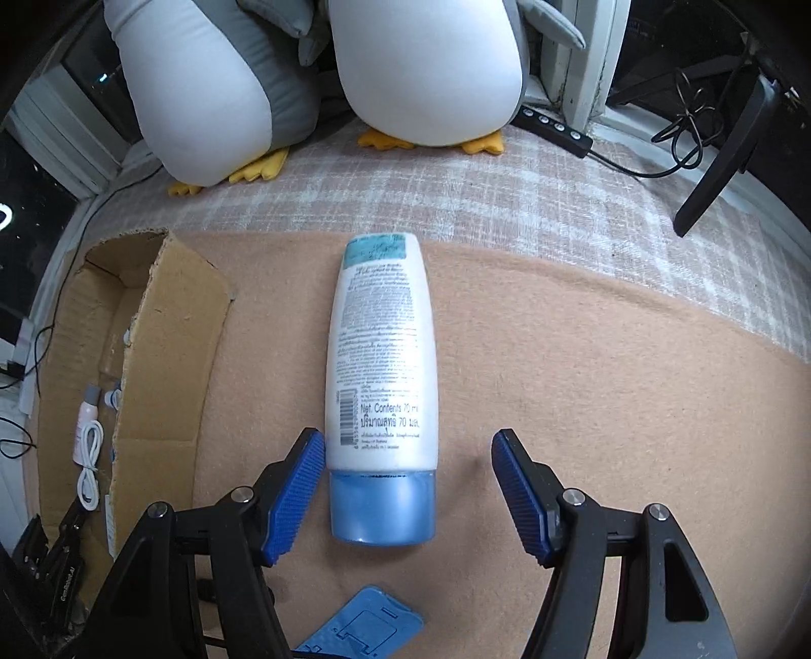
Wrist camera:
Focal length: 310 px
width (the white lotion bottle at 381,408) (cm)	4
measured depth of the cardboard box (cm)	11
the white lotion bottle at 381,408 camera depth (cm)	11
